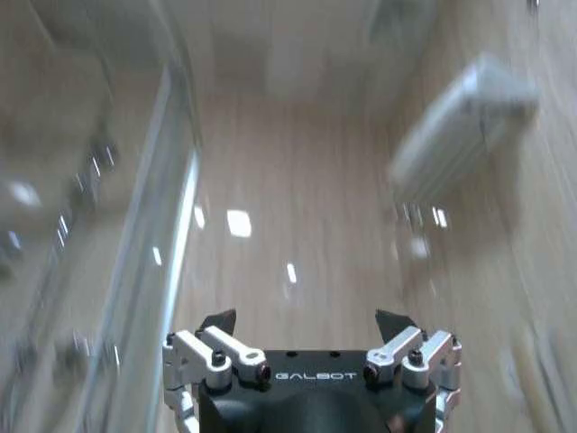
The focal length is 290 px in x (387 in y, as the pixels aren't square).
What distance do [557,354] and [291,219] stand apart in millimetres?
1060

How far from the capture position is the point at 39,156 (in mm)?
1399

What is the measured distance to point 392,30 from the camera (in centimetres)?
141.0

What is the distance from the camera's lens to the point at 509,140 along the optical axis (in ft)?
2.923

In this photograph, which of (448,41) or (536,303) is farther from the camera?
(448,41)

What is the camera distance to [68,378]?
1134 millimetres

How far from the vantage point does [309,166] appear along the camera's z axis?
1.631 metres

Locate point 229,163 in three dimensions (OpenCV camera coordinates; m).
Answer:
(-0.321, -0.235, 1.554)

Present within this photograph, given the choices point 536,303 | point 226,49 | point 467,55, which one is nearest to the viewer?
point 536,303

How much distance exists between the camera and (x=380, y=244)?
60.91 inches

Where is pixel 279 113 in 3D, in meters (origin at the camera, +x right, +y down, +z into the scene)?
(-0.064, -0.480, 1.712)

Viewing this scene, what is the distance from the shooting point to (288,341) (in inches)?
51.89

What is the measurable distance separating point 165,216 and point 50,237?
578 millimetres

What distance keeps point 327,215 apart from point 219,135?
0.671m

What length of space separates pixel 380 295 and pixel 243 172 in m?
0.840

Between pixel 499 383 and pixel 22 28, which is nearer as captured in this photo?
pixel 499 383

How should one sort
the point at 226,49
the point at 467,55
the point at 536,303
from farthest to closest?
the point at 226,49, the point at 467,55, the point at 536,303

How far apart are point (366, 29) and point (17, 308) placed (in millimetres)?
1777

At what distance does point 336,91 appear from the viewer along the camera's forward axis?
1.688m

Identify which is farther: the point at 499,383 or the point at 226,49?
the point at 226,49

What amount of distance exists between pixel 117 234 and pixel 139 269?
519mm

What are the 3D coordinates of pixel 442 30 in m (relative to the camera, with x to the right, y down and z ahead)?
(0.669, -0.634, 1.275)

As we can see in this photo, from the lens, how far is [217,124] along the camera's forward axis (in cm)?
162.1
